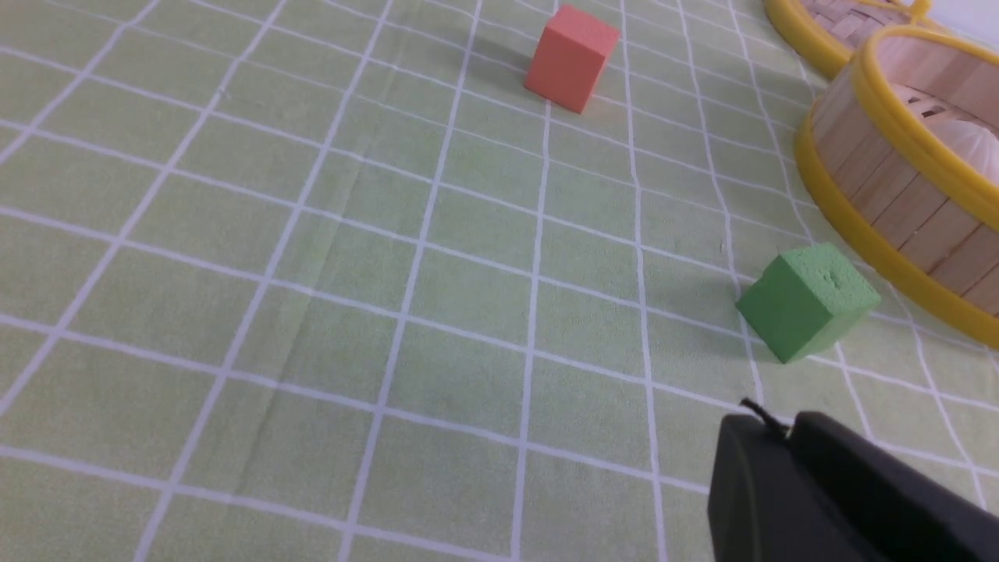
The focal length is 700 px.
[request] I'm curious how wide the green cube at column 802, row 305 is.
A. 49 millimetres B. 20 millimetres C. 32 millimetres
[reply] A
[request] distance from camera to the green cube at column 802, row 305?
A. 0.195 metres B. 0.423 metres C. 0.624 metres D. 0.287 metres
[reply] D
